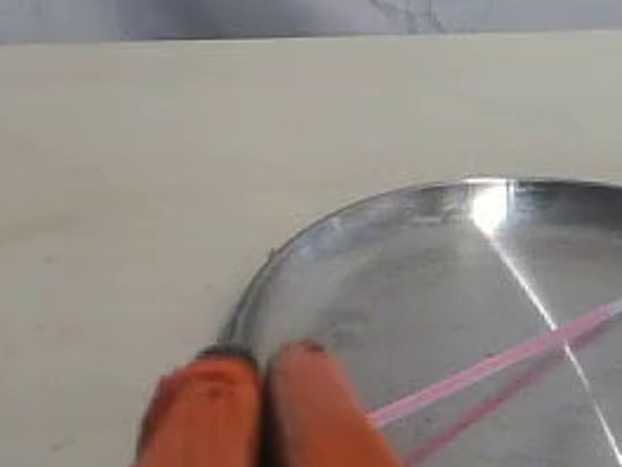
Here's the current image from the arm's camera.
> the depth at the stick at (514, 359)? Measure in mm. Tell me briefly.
Depth: 447 millimeters.
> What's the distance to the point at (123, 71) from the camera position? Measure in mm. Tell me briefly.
The camera is 654 millimeters from the point at (123, 71).
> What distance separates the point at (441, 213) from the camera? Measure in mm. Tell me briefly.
It's roughly 518 millimeters from the lens.
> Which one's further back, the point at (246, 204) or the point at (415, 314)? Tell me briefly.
The point at (246, 204) is further.
